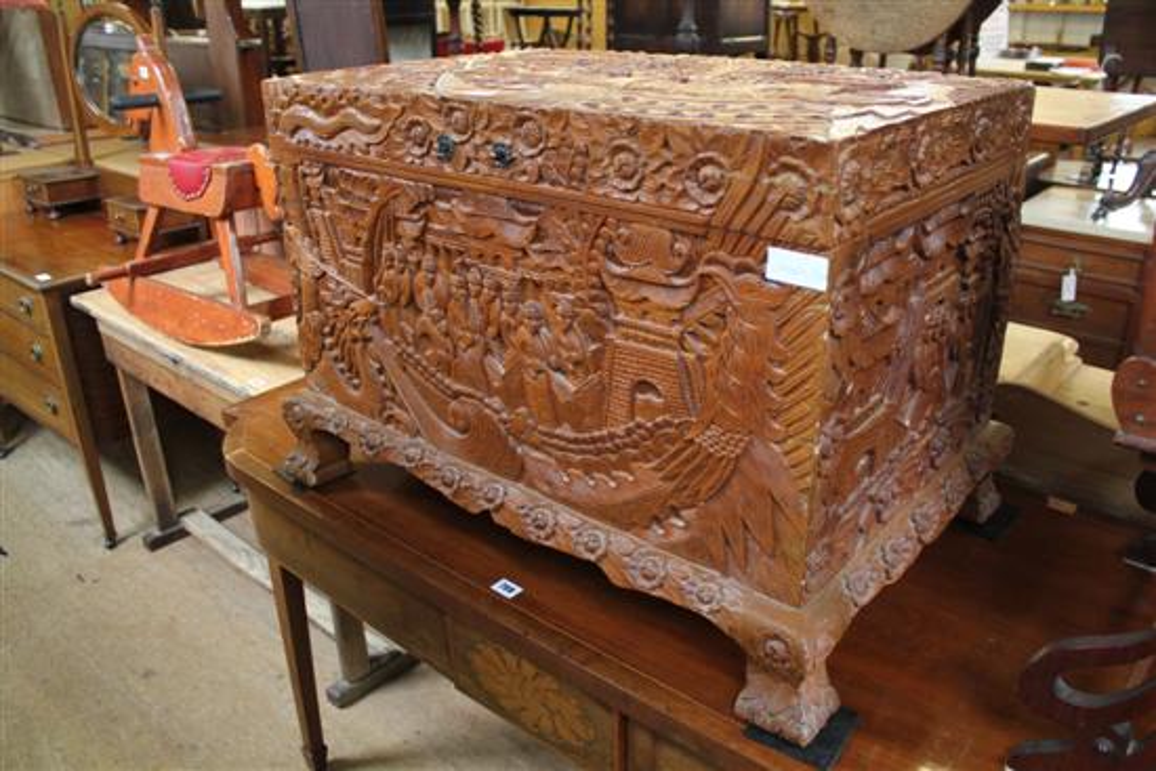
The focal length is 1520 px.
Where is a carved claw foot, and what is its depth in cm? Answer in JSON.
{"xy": [787, 702], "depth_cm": 168.1}
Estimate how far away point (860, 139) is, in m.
1.500
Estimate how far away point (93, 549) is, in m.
3.785
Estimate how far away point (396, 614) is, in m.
2.147
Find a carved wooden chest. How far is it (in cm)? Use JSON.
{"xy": [663, 316], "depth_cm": 167.8}
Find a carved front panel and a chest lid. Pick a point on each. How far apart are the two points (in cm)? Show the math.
Carved front panel: at (572, 356), depth ~ 178.3 cm
Chest lid: at (656, 133), depth ~ 159.4 cm
Offset across the image ~ 24.7 cm
Depth offset = 178.3 - 159.4 = 18.9 cm
Straight-line distance = sqrt(offset across the image**2 + depth offset**2) = sqrt(24.7**2 + 18.9**2) = 31.1 cm
